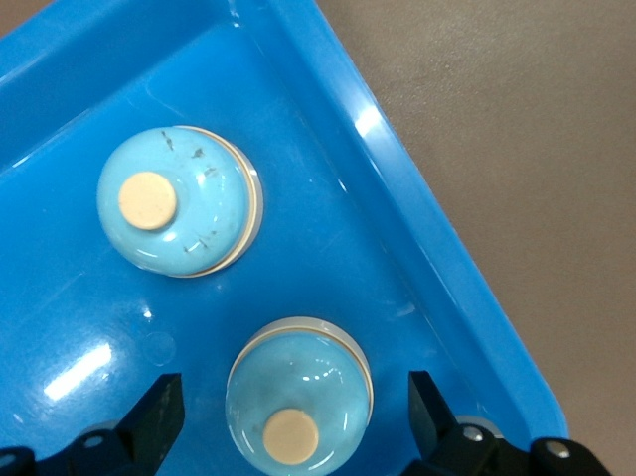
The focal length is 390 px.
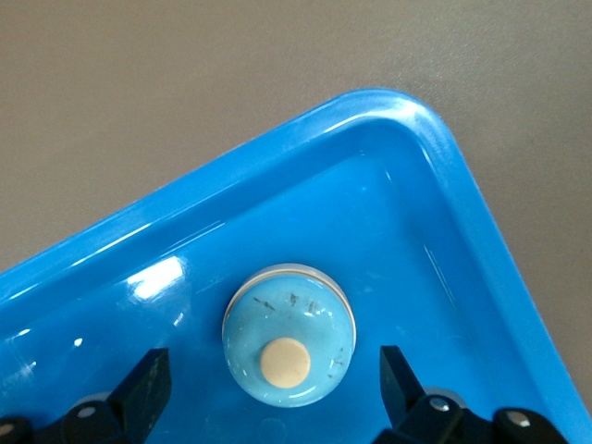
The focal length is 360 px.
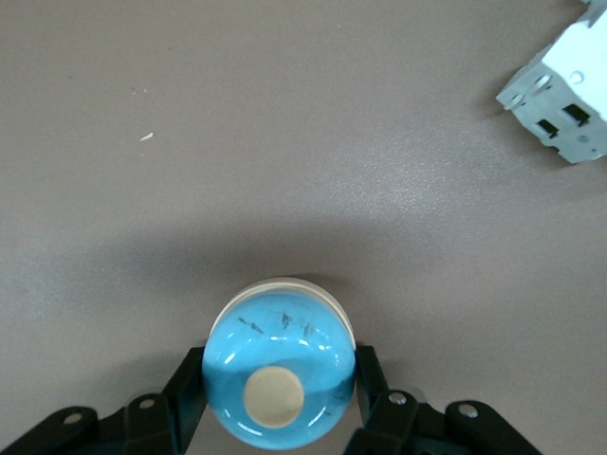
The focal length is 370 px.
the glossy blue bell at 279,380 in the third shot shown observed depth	12.1 cm
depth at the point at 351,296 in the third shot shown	15.8 cm
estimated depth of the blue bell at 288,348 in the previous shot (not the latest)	14.5 cm
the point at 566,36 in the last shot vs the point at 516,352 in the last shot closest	the point at 566,36 in the last shot
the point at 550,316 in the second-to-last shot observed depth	18.2 cm
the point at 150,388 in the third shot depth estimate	16.4 cm
